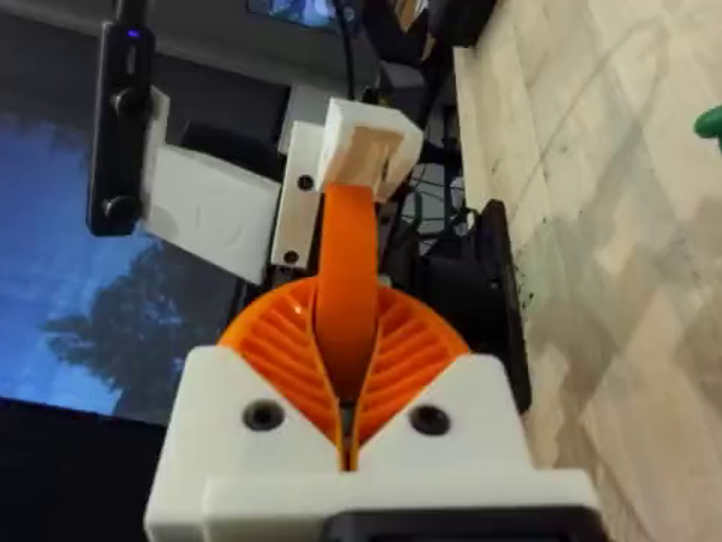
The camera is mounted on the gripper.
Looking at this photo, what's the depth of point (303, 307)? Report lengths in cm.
Somewhere near 17.6 centimeters.
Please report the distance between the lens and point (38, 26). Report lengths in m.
It's about 2.749 meters away.
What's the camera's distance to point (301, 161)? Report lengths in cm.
It's about 26.7 centimeters away.
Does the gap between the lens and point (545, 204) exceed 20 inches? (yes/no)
no
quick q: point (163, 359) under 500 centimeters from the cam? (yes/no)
yes
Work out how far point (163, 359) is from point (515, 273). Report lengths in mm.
Looks like 2072 millimeters.
